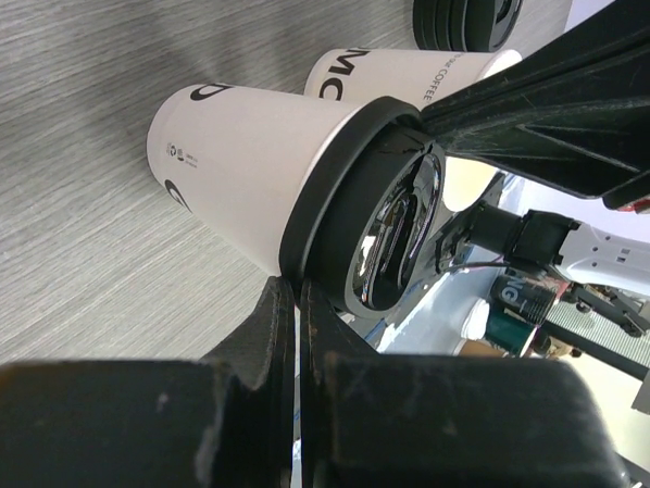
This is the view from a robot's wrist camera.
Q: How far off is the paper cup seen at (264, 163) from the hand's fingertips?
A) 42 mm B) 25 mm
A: A
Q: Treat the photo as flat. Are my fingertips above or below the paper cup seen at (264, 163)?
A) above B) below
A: B
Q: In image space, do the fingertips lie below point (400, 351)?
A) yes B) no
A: B
